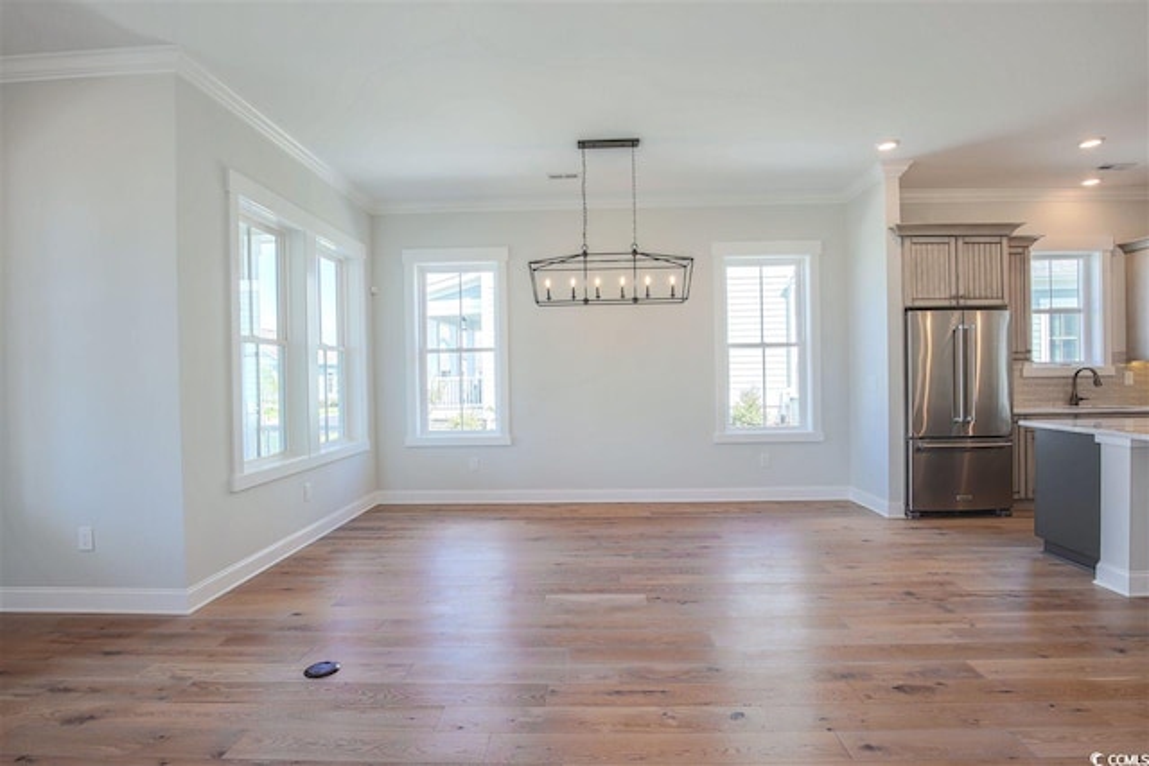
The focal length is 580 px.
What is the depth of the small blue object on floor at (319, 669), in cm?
242.0
